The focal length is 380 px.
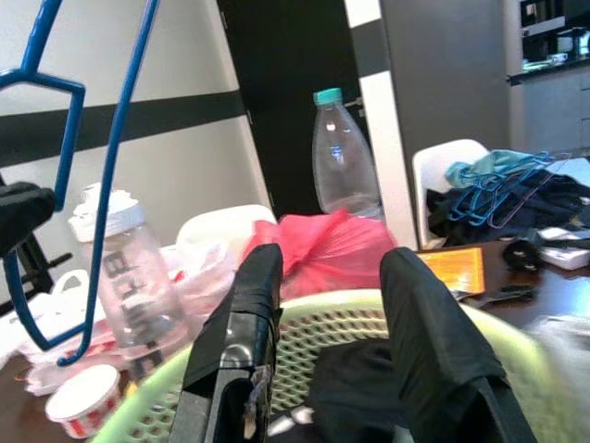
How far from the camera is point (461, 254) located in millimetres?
502

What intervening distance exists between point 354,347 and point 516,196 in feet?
2.696

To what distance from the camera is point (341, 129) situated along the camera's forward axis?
1.468ft

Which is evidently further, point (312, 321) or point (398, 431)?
point (312, 321)

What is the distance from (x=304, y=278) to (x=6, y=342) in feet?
1.262

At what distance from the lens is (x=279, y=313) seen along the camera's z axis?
3.16 inches

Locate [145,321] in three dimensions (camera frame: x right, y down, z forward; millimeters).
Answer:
(-150, 100, 373)

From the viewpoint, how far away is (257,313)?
0.071m

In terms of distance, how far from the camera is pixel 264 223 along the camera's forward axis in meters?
0.427

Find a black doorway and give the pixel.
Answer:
(277, 102)

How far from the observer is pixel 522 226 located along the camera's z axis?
0.869 metres

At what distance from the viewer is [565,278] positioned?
1.316ft

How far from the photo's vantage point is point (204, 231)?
2.864 ft

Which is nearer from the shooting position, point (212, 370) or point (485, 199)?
point (212, 370)

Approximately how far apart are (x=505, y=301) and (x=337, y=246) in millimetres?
187

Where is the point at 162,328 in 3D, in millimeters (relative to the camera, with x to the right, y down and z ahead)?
(-139, 112, 389)

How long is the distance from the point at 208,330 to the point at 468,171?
3.622ft
